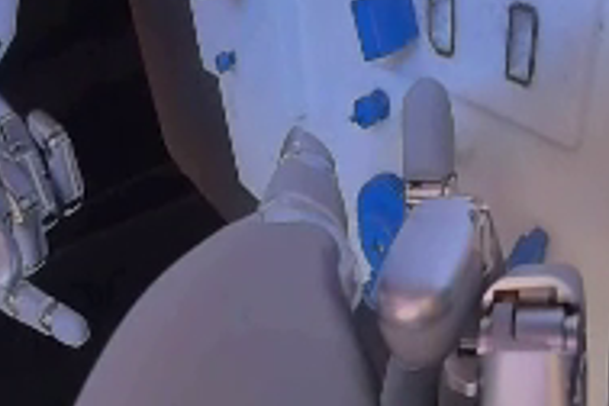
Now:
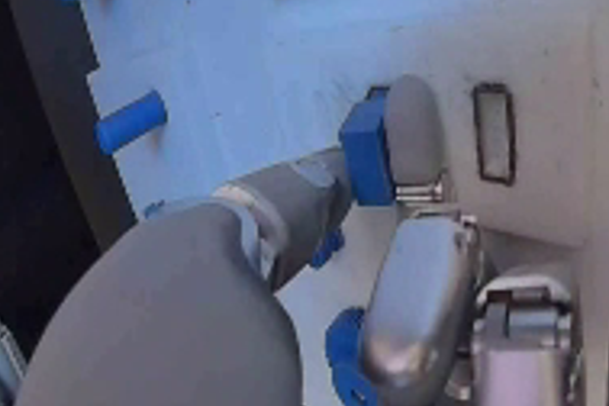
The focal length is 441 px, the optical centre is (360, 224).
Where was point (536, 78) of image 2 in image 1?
[557, 8]
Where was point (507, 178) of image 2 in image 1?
[525, 80]
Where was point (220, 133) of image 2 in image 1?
out of view
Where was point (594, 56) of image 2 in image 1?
[603, 4]
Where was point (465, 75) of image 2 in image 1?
out of view
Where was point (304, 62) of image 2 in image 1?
out of view
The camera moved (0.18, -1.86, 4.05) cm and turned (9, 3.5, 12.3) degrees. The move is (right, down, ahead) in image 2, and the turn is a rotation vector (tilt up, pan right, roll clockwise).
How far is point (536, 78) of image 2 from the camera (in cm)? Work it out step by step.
In image 1: (557, 8)
Lens distortion: too large to triangulate
Depth by eye ≈ 10.9 cm
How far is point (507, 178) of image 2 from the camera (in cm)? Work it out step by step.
In image 1: (525, 80)
Lens distortion: too large to triangulate
Depth by eye ≈ 12.6 cm
